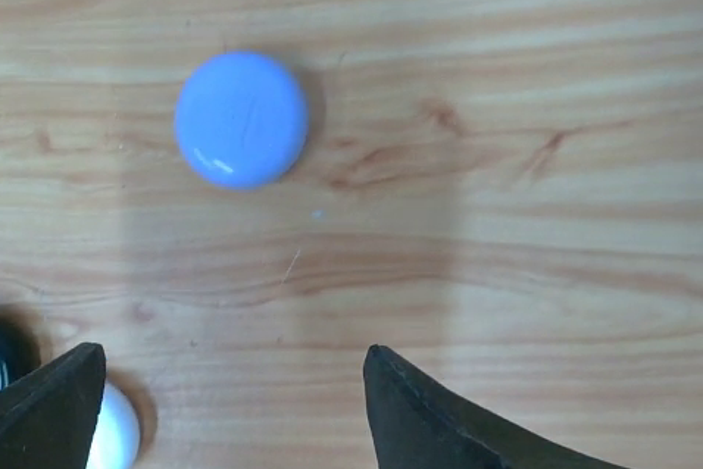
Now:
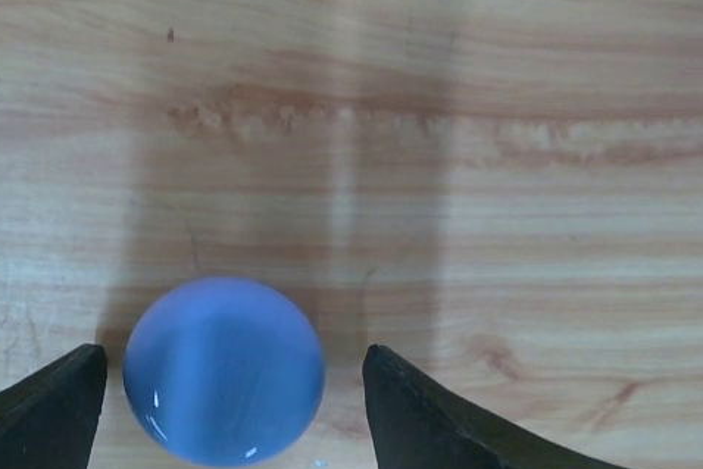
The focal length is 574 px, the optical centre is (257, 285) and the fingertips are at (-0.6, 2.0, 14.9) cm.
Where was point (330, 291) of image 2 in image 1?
[314, 72]
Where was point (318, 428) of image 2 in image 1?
[313, 182]
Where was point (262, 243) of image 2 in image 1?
[268, 41]
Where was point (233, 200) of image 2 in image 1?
[249, 15]
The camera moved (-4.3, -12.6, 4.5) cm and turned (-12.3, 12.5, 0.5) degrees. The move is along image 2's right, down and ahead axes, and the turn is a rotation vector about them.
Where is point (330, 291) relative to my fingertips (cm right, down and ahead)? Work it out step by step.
In image 1: (314, 72)
Lens distortion: small
With the camera's turn undone = (314, 72) rotated by (12.3, -12.5, -0.5) degrees = (184, -84)
Shift in y = -84 - 291 = -375 px
Pixels from centre = -84 - 285 = -369 px
Depth = (focal length * move down - pixels from centre * move ahead) / shift = (574 * (-12.6) - (-369) * 4.5) / (-375) = (-7232.4 - (-1660.5)) / (-375) = -5571.9 / (-375) = 14.9 cm
Right of the camera = (x - centre x) * depth / focal length = (330 - 257) * 14.9 / 574 = 1.9 cm
Down from the camera = (y - centre y) * depth / focal length = (291 - 285) * 14.9 / 574 = 0.2 cm
Offset = (right, down, depth) - fingertips = (1.9, 0.2, 14.9) - (-0.6, 2.0, 14.9) = (2.5, -1.8, 0.0) cm
Would closing now pinch that exact spot? maybe
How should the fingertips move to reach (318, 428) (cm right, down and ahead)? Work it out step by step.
In image 1: (313, 182)
Lens distortion: small
With the camera's turn undone = (313, 182) rotated by (12.3, -12.5, -0.5) degrees = (185, 47)
Shift in y = 47 - 428 = -381 px
Pixels from centre = 47 - 285 = -238 px
Depth = (focal length * move down - pixels from centre * move ahead) / shift = (574 * (-12.6) - (-238) * 4.5) / (-381) = (-7232.4 - (-1071)) / (-381) = -6161.4 / (-381) = 16.2 cm
Right of the camera = (x - centre x) * depth / focal length = (318 - 257) * 16.2 / 574 = 1.7 cm
Down from the camera = (y - centre y) * depth / focal length = (428 - 285) * 16.2 / 574 = 4.0 cm
Offset = (right, down, depth) - fingertips = (1.7, 4.0, 16.2) - (-0.6, 2.0, 14.9) = (2.3, 2.0, 1.3) cm
Would closing now pinch that exact spot? no
